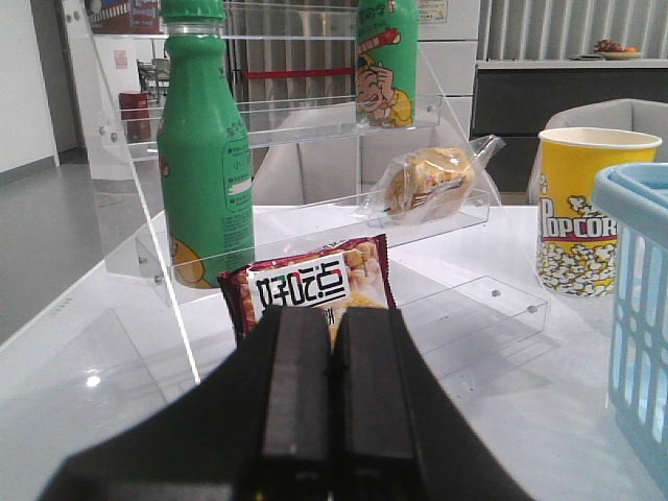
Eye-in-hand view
maroon-edged cracker bag (x, y): (308,287)
the bread depth value: 47 cm.
green bottle (x, y): (204,157)
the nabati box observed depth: Not in this picture.
